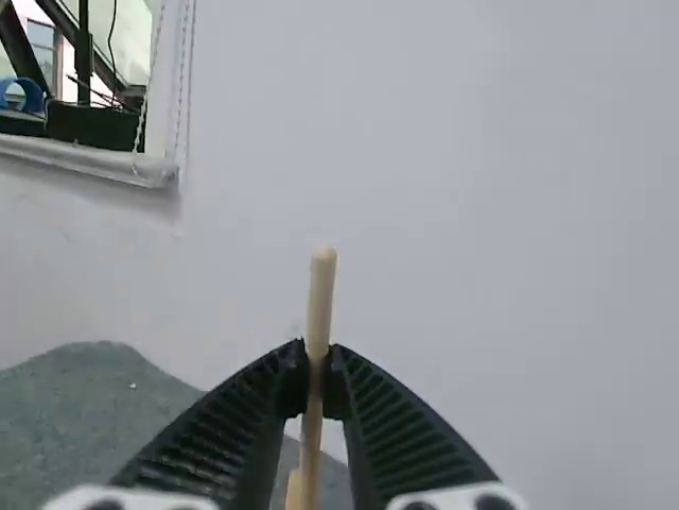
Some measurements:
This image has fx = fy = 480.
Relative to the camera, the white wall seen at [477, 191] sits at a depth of 36.5 centimeters.
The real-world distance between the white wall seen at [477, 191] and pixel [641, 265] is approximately 11.8 centimeters.
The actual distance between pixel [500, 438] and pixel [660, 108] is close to 26.1 centimeters.
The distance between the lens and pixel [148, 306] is 57.0 centimeters.
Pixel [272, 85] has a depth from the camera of 44.2 centimeters.
